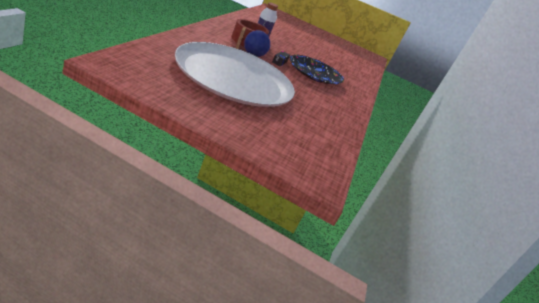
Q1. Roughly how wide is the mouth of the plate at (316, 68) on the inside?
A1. 0.15 m.

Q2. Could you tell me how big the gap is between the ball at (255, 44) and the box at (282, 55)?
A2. 0.02 m.

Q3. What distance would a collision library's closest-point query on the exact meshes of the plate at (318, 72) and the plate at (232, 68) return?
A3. 0.08 m.

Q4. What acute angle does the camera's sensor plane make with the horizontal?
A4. 60°.

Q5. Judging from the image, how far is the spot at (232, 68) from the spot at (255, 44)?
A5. 0.12 m.

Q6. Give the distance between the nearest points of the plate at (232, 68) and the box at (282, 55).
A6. 0.07 m.

